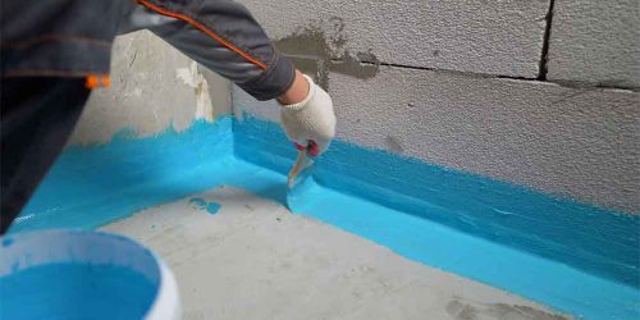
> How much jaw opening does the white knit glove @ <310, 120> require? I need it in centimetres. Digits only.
9.7
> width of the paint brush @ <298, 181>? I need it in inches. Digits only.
2.1
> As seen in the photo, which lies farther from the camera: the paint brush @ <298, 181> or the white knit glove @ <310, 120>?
paint brush
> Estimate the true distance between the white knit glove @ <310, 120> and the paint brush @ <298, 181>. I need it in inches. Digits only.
8.3
